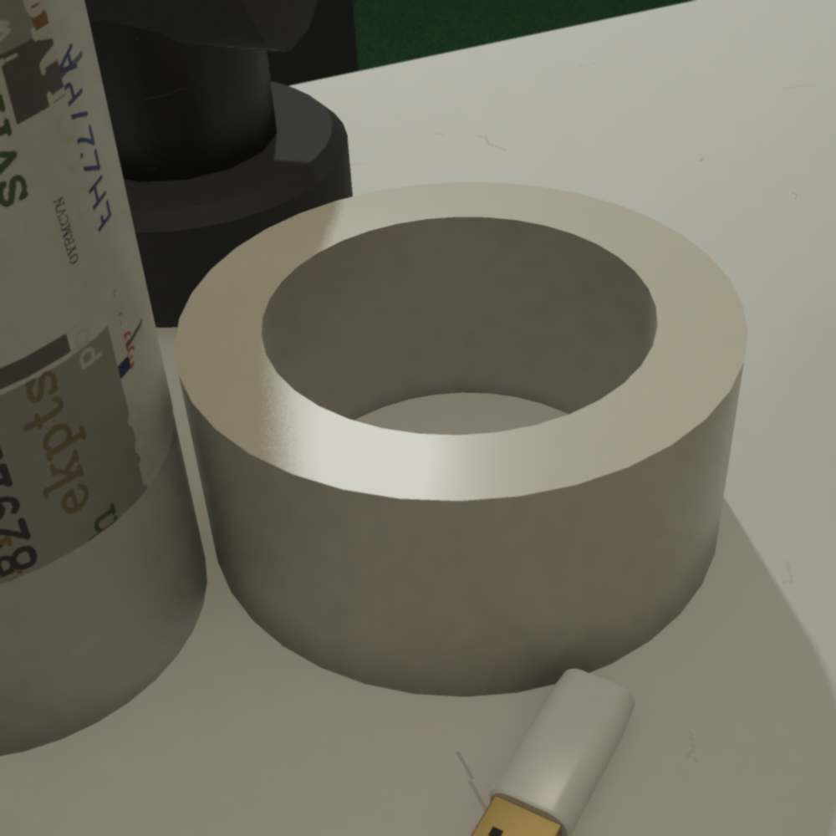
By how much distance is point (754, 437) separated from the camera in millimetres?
271

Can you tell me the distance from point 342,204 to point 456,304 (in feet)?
0.114

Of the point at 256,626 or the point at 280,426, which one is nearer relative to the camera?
the point at 280,426

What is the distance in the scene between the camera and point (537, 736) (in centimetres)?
20.0

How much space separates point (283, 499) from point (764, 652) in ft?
0.311

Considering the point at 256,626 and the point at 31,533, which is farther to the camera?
the point at 256,626

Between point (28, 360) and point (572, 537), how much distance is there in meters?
0.089

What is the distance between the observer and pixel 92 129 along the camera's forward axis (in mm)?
174

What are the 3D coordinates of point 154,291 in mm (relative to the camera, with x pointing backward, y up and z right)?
(-306, 33, -68)

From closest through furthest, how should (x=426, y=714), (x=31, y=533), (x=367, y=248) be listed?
(x=31, y=533), (x=426, y=714), (x=367, y=248)

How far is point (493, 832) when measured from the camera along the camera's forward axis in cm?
18.7

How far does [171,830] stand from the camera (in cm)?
19.7

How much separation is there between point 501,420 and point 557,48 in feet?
0.771

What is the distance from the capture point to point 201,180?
308 millimetres

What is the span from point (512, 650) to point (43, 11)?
127mm

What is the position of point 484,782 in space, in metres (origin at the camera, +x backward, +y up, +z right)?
(-0.202, -0.062, 0.011)

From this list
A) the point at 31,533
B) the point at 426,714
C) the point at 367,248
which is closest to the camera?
the point at 31,533

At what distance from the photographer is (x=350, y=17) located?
212.9 cm

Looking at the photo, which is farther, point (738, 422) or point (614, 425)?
point (738, 422)

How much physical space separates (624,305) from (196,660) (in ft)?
0.367

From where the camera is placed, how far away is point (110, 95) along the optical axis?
0.296 meters

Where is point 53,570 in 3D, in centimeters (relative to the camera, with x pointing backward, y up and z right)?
(-19.3, -2.5, -5.9)

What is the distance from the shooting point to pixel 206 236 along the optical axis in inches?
11.74
